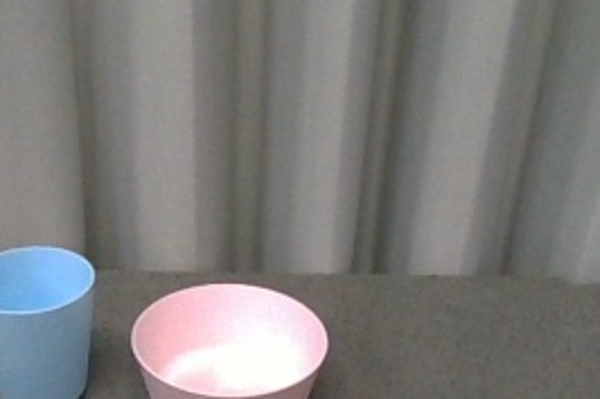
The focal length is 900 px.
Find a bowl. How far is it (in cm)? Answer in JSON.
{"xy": [228, 355], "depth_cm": 60.1}
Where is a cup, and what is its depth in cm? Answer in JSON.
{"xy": [39, 332], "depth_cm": 51.3}
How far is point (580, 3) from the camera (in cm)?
64.0
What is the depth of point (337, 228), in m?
0.705
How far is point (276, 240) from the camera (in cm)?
73.1
